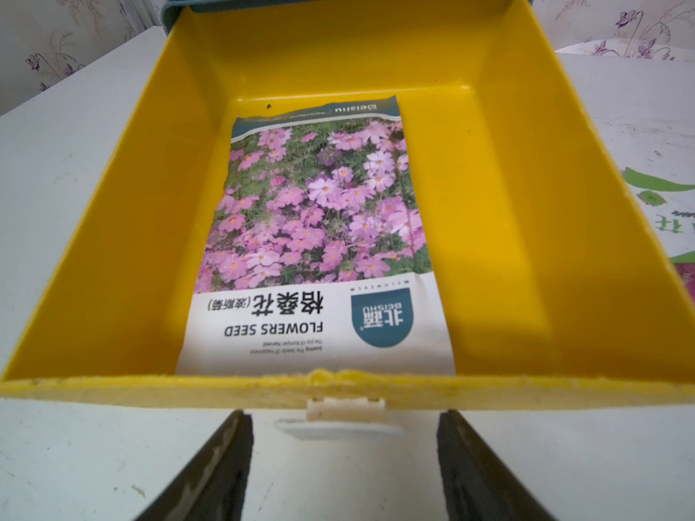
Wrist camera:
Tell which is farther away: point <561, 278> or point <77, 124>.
point <77, 124>
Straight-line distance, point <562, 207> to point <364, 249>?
3.3 inches
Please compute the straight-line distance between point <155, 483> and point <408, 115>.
9.9 inches
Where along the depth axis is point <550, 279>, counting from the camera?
5.2 inches
